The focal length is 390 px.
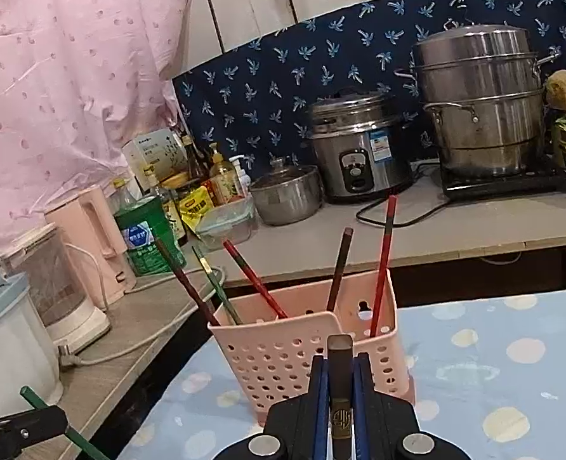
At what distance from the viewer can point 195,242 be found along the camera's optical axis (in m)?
1.107

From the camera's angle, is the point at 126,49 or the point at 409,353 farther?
the point at 126,49

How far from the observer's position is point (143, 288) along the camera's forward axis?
31.84 inches

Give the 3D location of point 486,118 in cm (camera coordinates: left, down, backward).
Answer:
(-39.5, -23.3, -68.9)

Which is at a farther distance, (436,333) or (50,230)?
(50,230)

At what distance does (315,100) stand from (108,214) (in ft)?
2.379

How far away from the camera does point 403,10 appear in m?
0.970

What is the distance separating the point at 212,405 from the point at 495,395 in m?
0.358

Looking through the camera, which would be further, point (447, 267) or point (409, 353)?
point (447, 267)

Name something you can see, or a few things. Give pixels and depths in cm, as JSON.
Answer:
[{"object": "dark brown chopstick", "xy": [340, 417], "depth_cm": 10.8}]

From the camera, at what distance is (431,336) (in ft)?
1.554

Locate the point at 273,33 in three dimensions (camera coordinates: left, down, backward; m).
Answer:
(0.047, -0.615, -1.129)

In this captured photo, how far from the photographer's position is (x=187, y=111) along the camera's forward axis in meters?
1.356

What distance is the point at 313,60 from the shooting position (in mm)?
1126

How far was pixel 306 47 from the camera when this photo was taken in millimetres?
1115

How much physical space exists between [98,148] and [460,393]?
106.9 centimetres

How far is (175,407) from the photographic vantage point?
19.90 inches

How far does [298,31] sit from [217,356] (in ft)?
3.154
